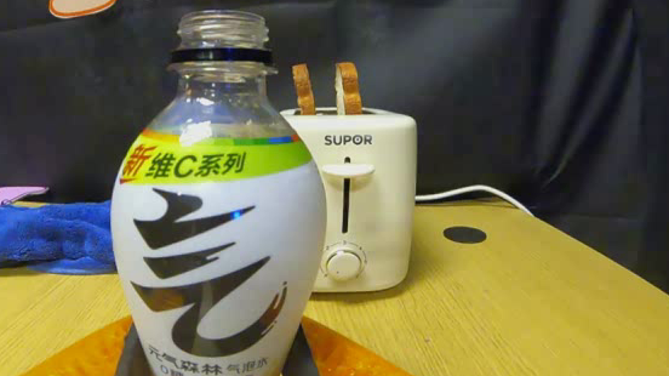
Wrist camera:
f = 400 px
Estimate how far from the lens the cloth at (27, 239) is. Answer in a sentence.
Answer: Along the camera's viewing axis, the cloth at (27, 239) is 285 millimetres out.
Camera distance of point (324, 274)? Tell me briefly.
Answer: From the lens, point (324, 274) is about 313 millimetres away.
Which is the closer of the two, the toaster at (356, 199) or point (165, 359)? Answer in a sentence.
Answer: Comparing how far the toaster at (356, 199) and point (165, 359) are from the camera, the nearer is point (165, 359).
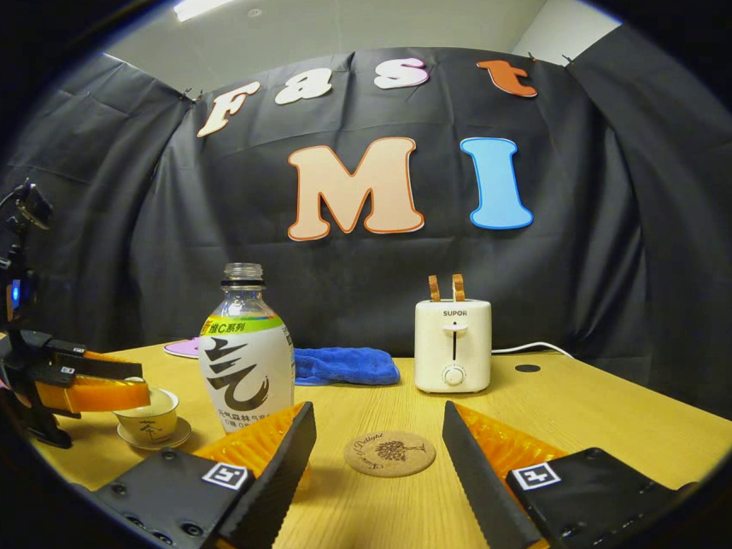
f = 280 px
Estimate how far from the lens the white toaster at (453, 346) is. Answer in a sentence.
Answer: Along the camera's viewing axis, the white toaster at (453, 346) is 385 millimetres out.
Camera distance of point (530, 211)? Tell me briefly.
Answer: From the lens, point (530, 211) is about 587 millimetres away.
Which is the closer of the two, point (193, 137) or the round cork coaster at (389, 452)? Answer in a sentence.
Answer: Comparing how far point (193, 137) and the round cork coaster at (389, 452) are from the camera, the nearer is the round cork coaster at (389, 452).
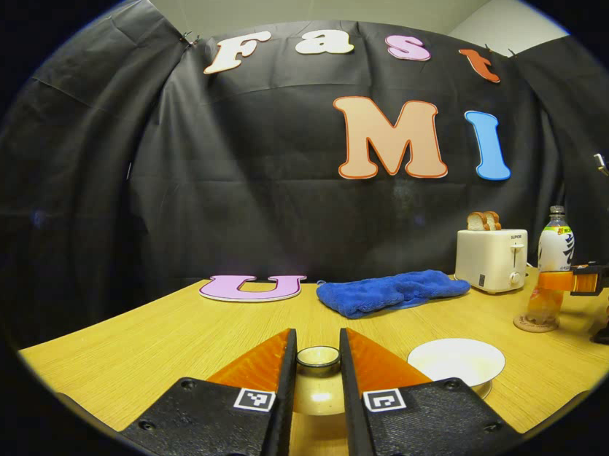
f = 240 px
Estimate how far from the lens point (363, 127) is. Tell me briefly.
Answer: Along the camera's viewing axis, point (363, 127) is 650 millimetres out.
Camera distance of point (216, 183)? Tell me briefly.
Answer: From the lens, point (216, 183) is about 684 millimetres away.
Which is the closer of the two, point (313, 297) or point (196, 167)? Answer in a sentence.
Answer: Comparing how far point (313, 297) and point (196, 167) are from the camera, the nearer is point (313, 297).
